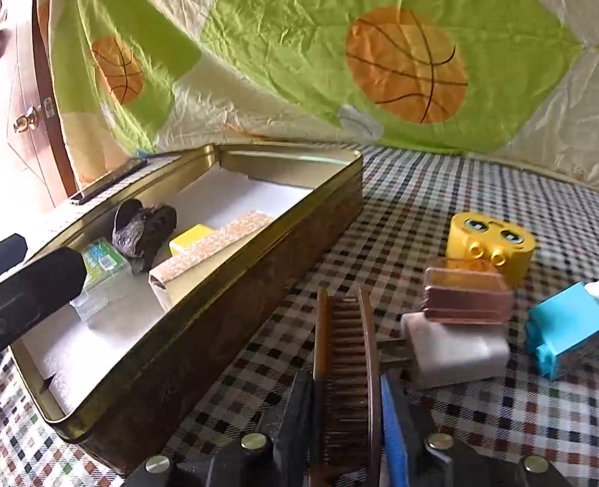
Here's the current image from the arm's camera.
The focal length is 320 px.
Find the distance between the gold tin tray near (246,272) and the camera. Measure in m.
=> 0.160 metres from the camera.
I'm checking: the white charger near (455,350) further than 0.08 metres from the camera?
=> Yes.
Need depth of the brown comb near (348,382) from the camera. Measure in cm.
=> Looks like 10.7 centimetres.
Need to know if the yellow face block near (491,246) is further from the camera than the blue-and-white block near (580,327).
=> Yes.
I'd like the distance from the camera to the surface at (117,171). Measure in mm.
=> I'd say 546 millimetres.
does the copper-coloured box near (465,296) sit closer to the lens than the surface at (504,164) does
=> Yes.
